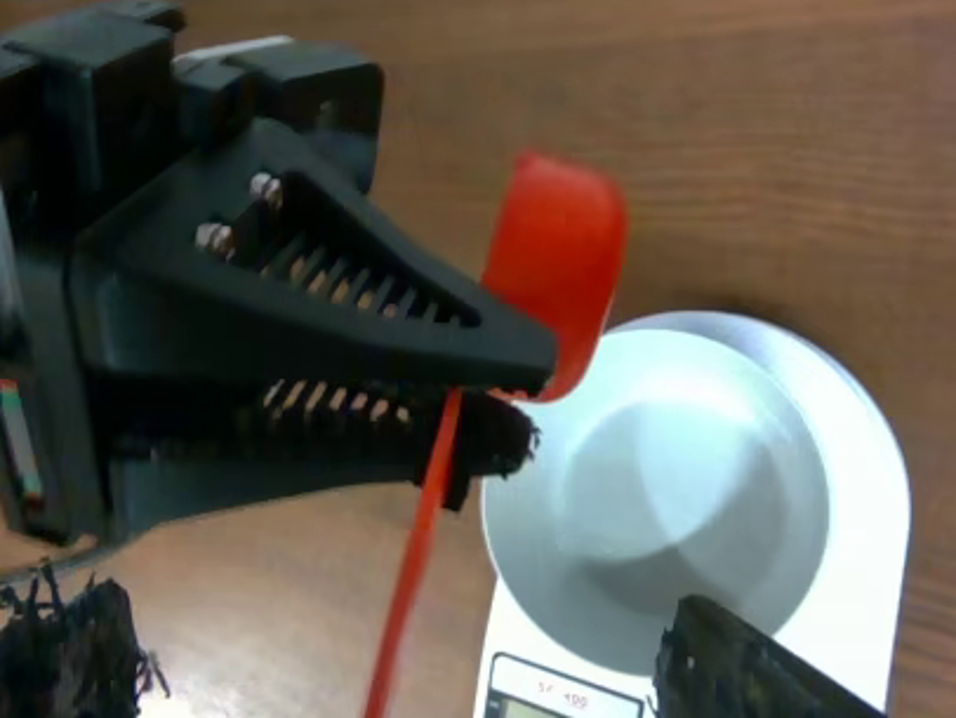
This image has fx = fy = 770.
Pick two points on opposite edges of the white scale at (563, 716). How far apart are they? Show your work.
Actual size ~ 14.6 cm
Edge pixels: (488, 537), (902, 560)
Apparent size = sqrt((902 - 488)**2 + (560 - 537)**2) = 415 px
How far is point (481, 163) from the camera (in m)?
0.434
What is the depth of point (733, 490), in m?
0.289
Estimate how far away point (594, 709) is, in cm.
31.7
